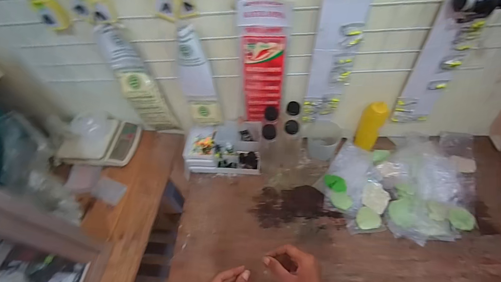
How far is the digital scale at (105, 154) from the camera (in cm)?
82.6
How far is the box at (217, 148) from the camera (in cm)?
85.1
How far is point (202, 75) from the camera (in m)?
0.691
